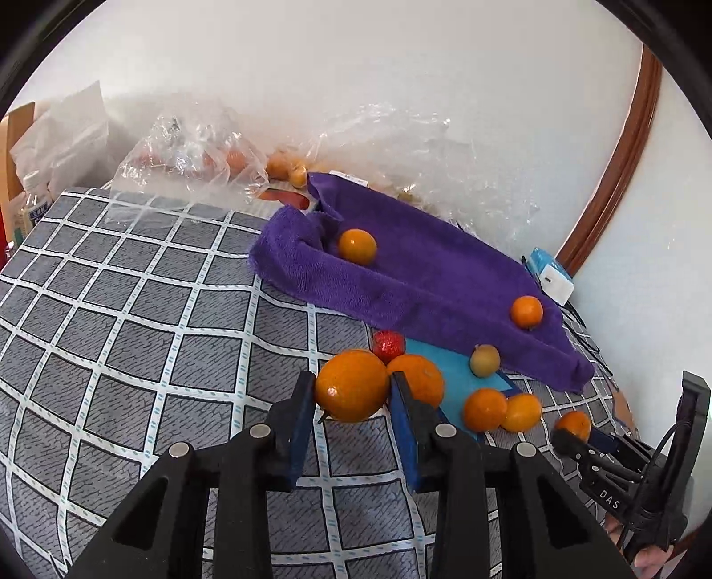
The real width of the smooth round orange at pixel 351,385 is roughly 3.2 cm.
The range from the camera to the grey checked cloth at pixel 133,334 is 12.1 cm.
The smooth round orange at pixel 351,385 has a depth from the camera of 10.3 cm.
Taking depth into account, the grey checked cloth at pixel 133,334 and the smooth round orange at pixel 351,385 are 12.8 cm apart.
